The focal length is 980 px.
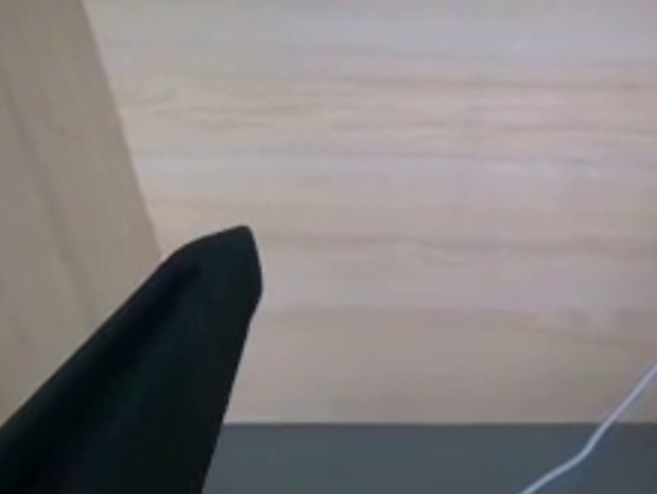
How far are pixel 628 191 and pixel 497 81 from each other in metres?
0.178

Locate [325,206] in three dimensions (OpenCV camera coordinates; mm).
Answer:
(1, -37, 1021)

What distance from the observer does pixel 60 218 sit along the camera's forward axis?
2.830 ft

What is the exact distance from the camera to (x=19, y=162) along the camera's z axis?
797 millimetres

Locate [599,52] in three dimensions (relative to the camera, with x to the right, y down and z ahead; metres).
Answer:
(0.234, -0.170, 0.858)

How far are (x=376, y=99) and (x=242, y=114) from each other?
12.3cm

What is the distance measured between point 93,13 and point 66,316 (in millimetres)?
253

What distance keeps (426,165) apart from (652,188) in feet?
0.726

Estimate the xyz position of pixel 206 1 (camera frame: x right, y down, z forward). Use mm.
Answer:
(-94, -201, 889)

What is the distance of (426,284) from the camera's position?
1075 millimetres

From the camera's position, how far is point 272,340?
1.165 m

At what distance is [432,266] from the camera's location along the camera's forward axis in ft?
3.465

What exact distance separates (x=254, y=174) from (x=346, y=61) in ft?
0.527

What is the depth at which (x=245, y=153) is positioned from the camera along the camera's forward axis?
38.99 inches

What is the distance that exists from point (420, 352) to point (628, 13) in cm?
47.5

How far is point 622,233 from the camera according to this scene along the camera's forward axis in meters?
0.991

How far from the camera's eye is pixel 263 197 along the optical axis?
102.6 centimetres

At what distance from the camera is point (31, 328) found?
2.660 feet
